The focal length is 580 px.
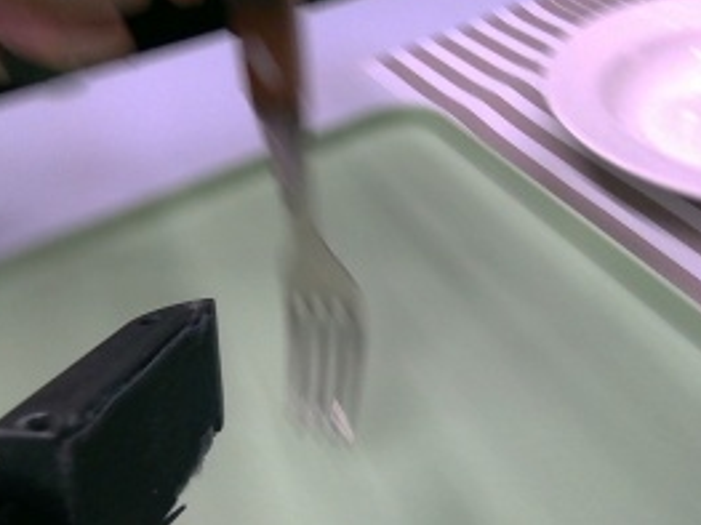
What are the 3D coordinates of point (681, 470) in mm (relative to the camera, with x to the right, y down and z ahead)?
(102, 64, 165)

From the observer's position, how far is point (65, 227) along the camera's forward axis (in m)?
0.34

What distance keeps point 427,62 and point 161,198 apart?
0.20 metres

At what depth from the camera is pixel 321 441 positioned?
0.20 metres

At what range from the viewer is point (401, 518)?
17.6cm

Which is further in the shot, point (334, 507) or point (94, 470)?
point (334, 507)

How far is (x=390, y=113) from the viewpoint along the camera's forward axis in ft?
1.10

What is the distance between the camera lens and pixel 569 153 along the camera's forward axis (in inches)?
11.55

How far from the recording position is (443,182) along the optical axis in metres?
0.29

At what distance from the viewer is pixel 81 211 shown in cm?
34.4

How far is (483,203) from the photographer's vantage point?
10.78 inches

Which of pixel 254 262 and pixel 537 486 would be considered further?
pixel 254 262

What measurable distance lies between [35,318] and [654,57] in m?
0.35

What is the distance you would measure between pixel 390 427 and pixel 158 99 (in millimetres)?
322

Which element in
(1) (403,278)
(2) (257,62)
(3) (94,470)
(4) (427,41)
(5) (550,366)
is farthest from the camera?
(4) (427,41)

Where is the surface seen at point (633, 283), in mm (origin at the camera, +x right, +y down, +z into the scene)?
(111, 8, 215)

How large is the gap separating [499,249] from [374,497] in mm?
119

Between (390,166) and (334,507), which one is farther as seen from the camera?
(390,166)

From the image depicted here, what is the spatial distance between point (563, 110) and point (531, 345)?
4.63 inches

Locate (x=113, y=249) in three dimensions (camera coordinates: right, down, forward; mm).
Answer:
(-116, -6, 304)

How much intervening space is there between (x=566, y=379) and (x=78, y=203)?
28.6cm

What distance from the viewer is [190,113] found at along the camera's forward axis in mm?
406

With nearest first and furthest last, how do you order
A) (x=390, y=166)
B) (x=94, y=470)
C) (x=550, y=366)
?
(x=94, y=470) < (x=550, y=366) < (x=390, y=166)
